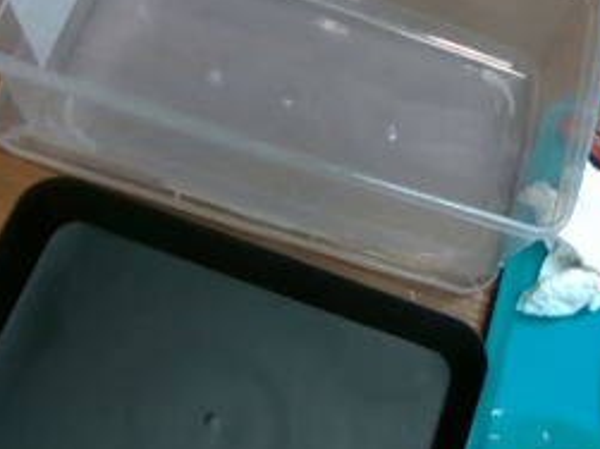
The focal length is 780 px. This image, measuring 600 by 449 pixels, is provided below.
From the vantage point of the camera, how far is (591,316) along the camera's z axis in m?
0.476

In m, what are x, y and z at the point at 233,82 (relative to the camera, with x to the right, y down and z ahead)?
(-0.040, -0.089, 0.516)

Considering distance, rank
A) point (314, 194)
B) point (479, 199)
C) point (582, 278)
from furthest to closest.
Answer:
point (479, 199) → point (582, 278) → point (314, 194)

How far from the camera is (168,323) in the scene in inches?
17.83

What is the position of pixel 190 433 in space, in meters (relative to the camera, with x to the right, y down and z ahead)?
(-0.060, 0.115, 0.430)

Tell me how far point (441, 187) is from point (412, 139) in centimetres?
3.8

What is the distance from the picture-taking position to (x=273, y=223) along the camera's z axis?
0.476 metres

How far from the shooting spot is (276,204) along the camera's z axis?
46.3 centimetres

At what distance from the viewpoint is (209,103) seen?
0.509 metres

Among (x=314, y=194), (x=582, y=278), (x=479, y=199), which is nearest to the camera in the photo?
(x=314, y=194)

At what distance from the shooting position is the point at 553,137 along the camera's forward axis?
45.6 centimetres

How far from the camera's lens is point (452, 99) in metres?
0.528

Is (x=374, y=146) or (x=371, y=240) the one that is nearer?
(x=371, y=240)

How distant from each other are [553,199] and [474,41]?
167 mm

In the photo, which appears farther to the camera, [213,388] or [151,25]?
[151,25]

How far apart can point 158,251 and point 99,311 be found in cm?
4.8

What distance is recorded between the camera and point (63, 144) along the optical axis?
48.0 cm

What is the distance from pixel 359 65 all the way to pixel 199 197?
0.145 metres

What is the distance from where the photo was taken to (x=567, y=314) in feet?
1.512

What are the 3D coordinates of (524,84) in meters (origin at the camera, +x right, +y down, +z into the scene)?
(0.156, -0.096, 0.532)

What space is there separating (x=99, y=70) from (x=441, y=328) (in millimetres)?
264

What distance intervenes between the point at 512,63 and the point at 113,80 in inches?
10.35

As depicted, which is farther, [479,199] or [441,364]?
[479,199]
